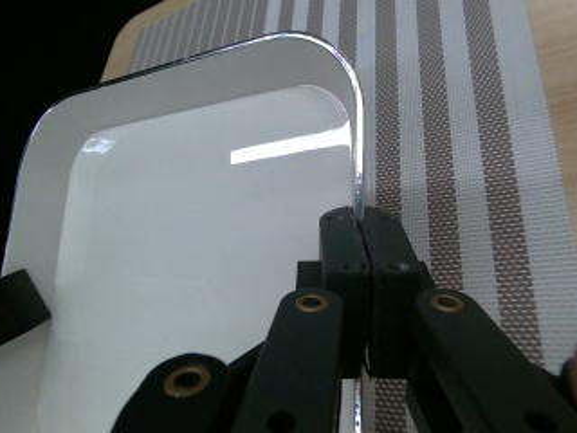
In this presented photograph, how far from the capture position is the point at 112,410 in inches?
6.18

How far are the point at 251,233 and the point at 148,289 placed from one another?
0.053 m

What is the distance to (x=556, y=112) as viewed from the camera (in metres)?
0.137

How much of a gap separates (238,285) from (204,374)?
0.289 ft

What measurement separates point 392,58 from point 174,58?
185 millimetres

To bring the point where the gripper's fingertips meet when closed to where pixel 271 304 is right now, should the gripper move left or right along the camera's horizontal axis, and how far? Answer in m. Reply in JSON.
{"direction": "left", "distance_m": 0.025}

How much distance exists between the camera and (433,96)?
16.9 cm

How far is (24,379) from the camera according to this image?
6.72 inches

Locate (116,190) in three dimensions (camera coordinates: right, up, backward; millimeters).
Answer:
(-77, 12, -183)

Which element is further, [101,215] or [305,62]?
[101,215]

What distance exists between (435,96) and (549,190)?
0.211ft

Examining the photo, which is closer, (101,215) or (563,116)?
(563,116)

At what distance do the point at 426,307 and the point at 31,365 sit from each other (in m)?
0.174

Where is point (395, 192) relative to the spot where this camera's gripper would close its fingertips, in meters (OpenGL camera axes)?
(0.026, 0.019, -0.051)

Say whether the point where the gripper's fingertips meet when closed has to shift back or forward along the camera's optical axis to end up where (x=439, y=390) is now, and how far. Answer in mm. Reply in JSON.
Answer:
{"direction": "back", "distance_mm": 44}

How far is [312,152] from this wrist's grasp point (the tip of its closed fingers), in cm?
4.7

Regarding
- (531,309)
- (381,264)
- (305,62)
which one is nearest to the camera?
(381,264)

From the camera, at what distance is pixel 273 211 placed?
14.5 cm

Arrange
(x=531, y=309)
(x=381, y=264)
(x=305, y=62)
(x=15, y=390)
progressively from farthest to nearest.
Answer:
(x=15, y=390) > (x=305, y=62) > (x=531, y=309) > (x=381, y=264)

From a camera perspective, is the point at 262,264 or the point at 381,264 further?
the point at 262,264

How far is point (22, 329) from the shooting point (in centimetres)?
15.4

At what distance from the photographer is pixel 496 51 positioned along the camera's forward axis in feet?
0.522

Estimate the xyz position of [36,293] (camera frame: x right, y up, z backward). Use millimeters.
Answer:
(-103, -32, -170)

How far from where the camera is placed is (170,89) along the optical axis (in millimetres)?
170

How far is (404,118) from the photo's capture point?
0.567 feet

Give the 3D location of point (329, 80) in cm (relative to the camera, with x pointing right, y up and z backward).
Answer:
(1.5, 5.0, -14.2)

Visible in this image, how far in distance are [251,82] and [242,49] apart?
0.076ft
